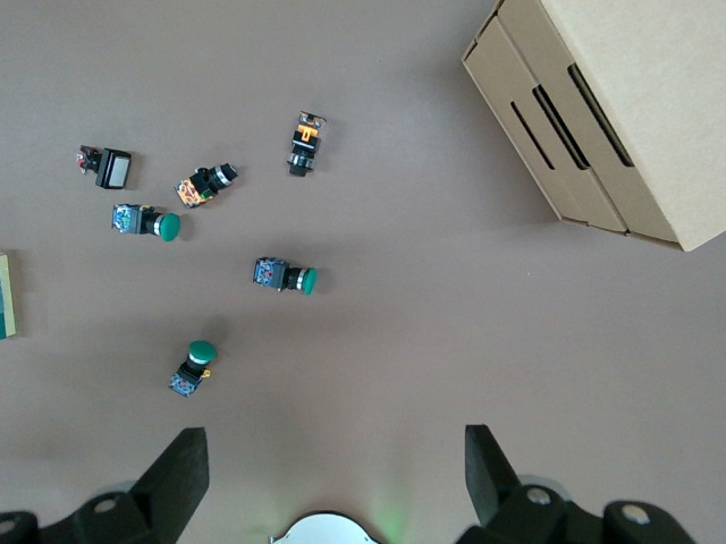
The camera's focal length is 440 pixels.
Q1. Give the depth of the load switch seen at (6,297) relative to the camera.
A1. 62.4 cm

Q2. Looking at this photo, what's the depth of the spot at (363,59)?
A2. 54.4 cm

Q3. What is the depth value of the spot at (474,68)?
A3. 51.6 cm

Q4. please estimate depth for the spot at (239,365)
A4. 64.2 cm

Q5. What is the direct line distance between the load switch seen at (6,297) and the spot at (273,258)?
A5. 39.4 cm

